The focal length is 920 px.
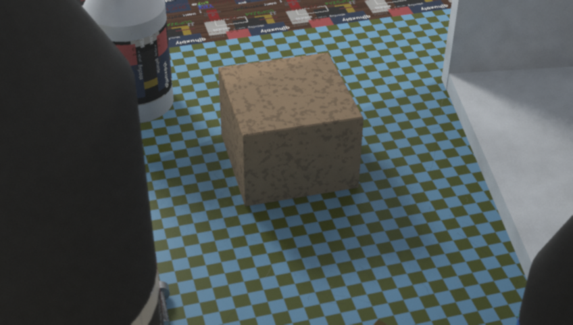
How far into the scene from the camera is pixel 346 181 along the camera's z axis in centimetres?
59.3

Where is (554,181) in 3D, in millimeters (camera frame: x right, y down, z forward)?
(170, 12, 584)

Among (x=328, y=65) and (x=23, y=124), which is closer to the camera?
(x=23, y=124)

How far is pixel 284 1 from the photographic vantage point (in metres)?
2.193

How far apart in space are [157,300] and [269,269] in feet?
0.716

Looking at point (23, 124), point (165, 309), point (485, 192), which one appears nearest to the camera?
point (23, 124)

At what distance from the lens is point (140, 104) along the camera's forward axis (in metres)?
0.643

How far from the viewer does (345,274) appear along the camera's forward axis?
0.539m

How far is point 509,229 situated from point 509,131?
3.49 inches

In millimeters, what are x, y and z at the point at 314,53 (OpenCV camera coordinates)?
(22, -86, 725)

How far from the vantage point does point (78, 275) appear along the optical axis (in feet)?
0.904

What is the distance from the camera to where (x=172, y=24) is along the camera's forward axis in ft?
6.907

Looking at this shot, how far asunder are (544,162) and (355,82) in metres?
0.162

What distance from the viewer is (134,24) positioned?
60.4 cm

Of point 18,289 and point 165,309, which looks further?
point 165,309

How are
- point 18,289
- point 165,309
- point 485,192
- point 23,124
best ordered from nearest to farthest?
1. point 23,124
2. point 18,289
3. point 165,309
4. point 485,192

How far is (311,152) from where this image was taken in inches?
22.44

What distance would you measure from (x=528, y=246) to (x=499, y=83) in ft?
0.554

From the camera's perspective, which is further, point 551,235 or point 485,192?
point 485,192

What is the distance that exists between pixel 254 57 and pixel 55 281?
46.5cm

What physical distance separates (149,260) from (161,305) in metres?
0.033

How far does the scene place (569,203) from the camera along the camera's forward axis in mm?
567

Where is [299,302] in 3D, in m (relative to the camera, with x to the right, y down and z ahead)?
(0.007, 0.080, 0.522)
